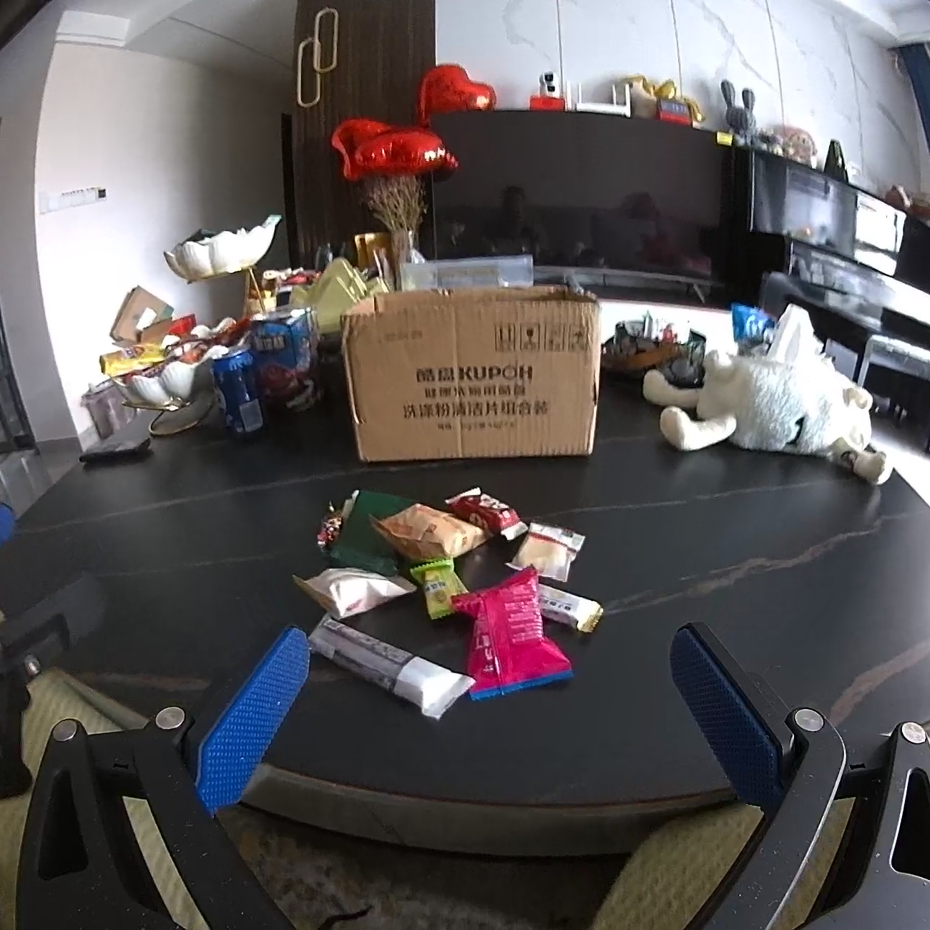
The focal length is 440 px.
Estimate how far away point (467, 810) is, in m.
0.175
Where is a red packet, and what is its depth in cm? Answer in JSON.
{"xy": [512, 657], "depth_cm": 23.0}
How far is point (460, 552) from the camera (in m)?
0.302
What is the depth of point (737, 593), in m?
0.277
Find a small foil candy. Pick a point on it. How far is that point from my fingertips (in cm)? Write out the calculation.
Where the fingertips would meet: pixel (493, 614), depth ≈ 12.9 cm
Small foil candy: pixel (473, 505), depth ≈ 34.4 cm
Ahead = object depth - fingertip depth = 34.4 - 12.9 = 21.5 cm
Right of the fingertips ≈ -1.4 cm
Down from the fingertips ≈ -2.7 cm
Total distance = √(ahead² + right² + down²) = √(21.5² + (-1.4)² + (-2.7)²) = 21.7 cm
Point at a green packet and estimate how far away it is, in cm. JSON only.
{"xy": [437, 576], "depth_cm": 28.7}
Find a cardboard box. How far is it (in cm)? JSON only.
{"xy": [488, 373], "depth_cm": 37.9}
